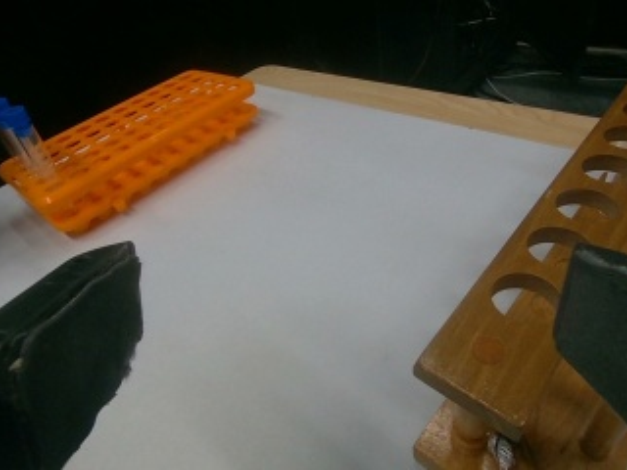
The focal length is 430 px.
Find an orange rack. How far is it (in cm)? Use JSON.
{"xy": [118, 153], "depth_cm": 38.1}
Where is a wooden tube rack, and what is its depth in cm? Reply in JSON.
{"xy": [488, 363], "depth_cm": 13.3}
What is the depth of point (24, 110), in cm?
31.5
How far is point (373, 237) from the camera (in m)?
0.31
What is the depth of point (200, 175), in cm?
42.1
